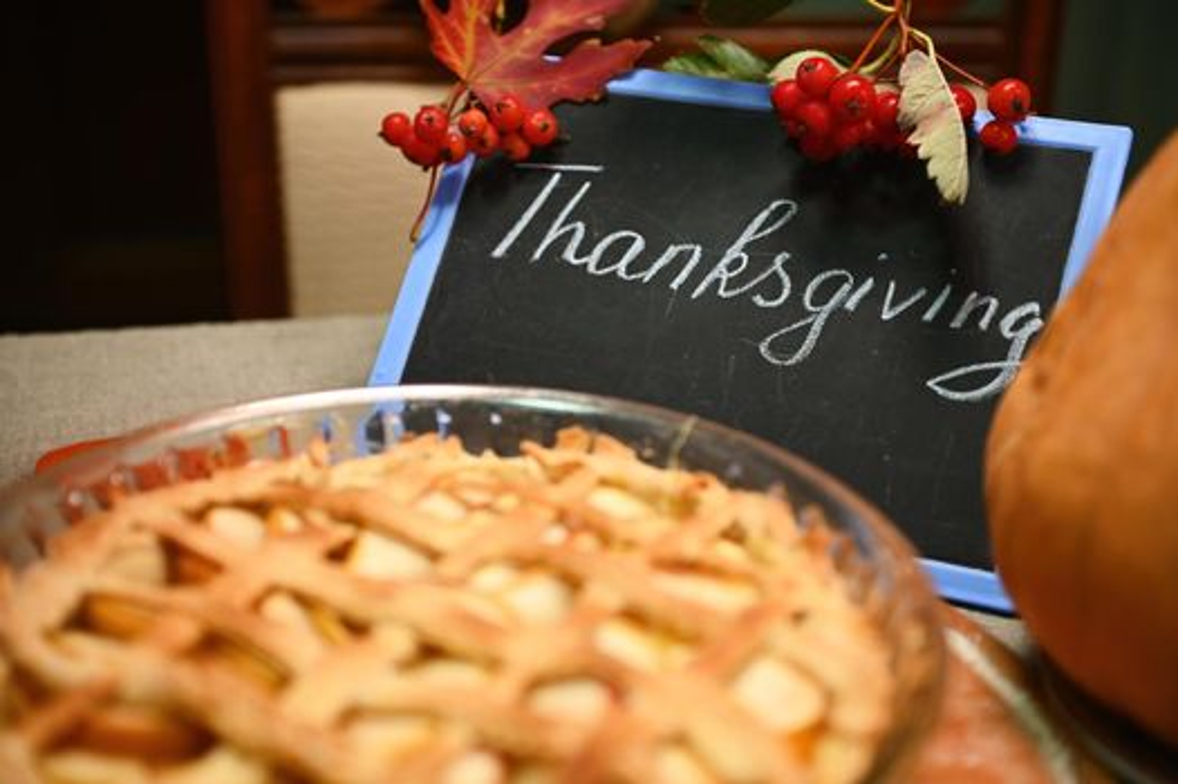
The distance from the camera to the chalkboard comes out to 31.5 inches.
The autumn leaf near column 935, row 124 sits 30.1 inches from the camera.
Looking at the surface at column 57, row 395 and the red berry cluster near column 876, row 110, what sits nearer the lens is the red berry cluster near column 876, row 110.
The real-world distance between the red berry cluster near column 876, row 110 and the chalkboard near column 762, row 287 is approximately 3.4 inches.
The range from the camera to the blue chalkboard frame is 32.6 inches.
